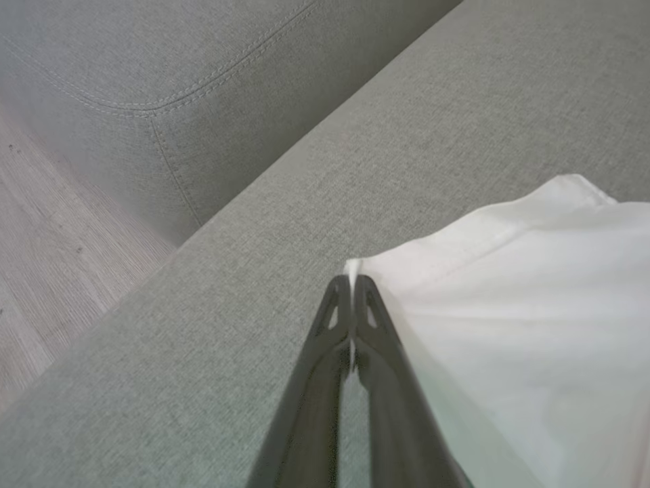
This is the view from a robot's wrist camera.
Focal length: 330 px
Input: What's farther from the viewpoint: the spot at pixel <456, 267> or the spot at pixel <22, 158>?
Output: The spot at pixel <22, 158>, I'd say.
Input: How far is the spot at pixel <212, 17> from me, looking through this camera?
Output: Close to 10.9in.
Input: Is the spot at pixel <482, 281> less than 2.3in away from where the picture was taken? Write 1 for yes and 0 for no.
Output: 0
